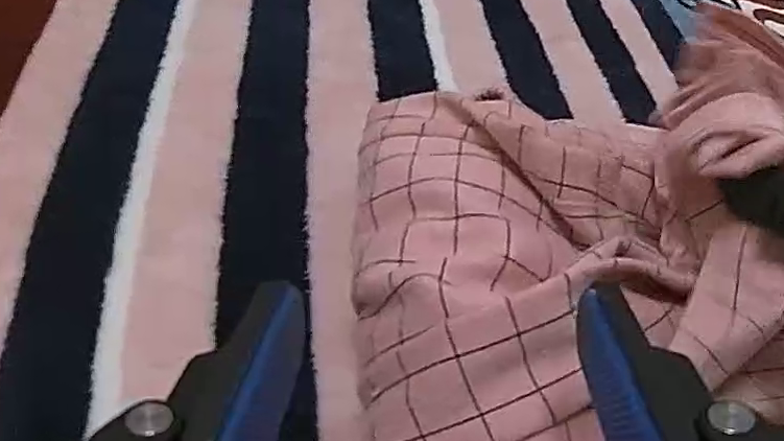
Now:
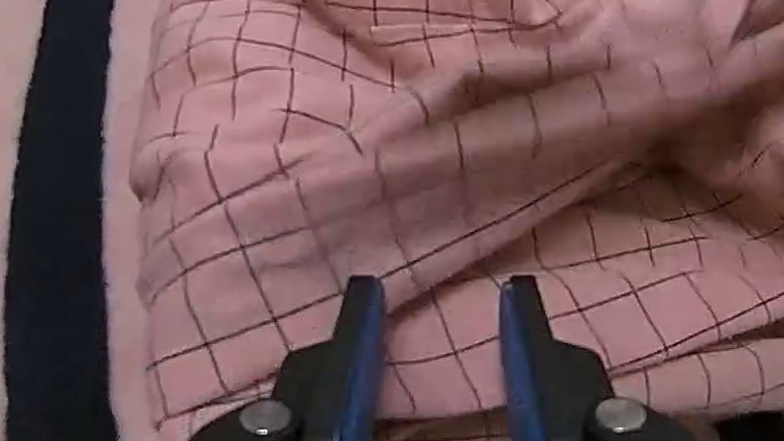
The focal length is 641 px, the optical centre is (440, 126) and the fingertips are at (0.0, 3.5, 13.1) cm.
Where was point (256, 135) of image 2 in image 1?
[475, 272]
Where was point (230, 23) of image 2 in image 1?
[444, 163]
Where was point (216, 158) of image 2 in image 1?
[447, 291]
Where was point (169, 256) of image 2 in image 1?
[393, 364]
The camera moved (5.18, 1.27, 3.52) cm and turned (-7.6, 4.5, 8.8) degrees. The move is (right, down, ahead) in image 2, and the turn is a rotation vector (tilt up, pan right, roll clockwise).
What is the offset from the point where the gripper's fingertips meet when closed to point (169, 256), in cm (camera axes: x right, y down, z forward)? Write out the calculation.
Match in image 1: (393, 364)
Lens distortion: too large to triangulate
Depth ≈ 13.8 cm
Right of the camera ≈ -6.3 cm
Down from the camera ≈ 3.0 cm
Offset = (right, down, depth) - fingertips = (-6.3, 3.0, 13.8) - (0.0, 3.5, 13.1) = (-6.3, -0.5, 0.7) cm
Would the fingertips close on that exact spot? no
